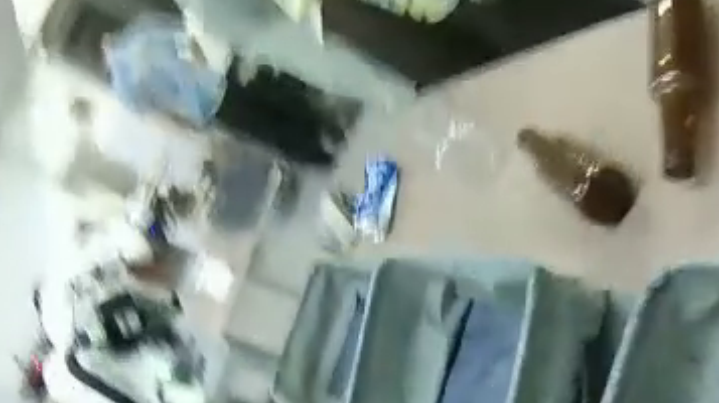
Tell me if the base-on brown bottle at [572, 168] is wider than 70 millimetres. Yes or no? no
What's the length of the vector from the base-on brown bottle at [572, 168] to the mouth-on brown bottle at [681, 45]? 149 millimetres
